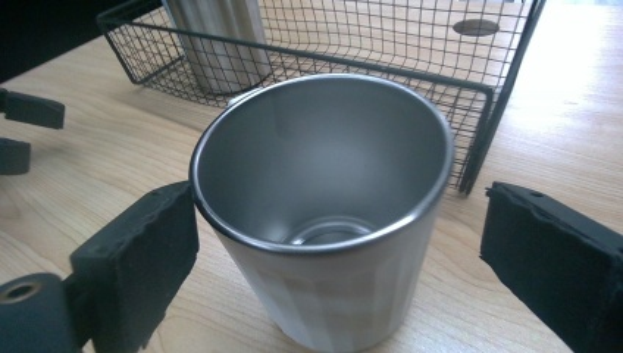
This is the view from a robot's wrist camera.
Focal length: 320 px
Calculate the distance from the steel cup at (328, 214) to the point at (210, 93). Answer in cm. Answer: about 22.2 cm
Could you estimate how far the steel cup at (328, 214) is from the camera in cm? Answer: about 18.6 cm
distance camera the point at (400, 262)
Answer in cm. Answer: about 9.6 cm
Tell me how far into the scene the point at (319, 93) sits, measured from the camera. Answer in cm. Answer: about 14.3 cm
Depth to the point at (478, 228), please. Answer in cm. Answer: about 19.1 cm
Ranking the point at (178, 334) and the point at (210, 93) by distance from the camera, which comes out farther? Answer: the point at (210, 93)
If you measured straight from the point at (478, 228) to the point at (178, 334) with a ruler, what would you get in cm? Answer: about 18.0 cm
